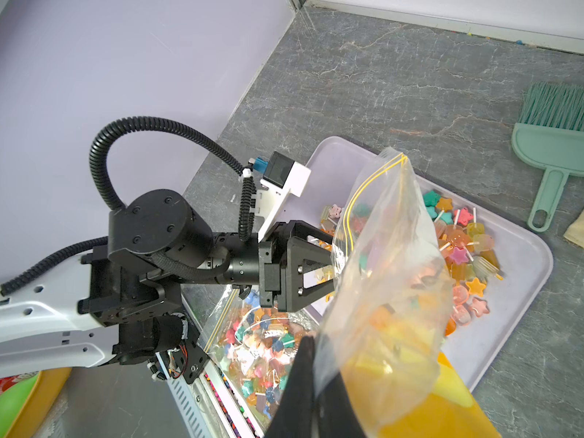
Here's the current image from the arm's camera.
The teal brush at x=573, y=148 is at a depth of 11.1 inches.
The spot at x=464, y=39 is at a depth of 15.3 inches.
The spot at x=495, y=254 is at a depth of 11.9 inches.
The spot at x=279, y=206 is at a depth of 9.3 inches.
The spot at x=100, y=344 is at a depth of 10.5 inches.
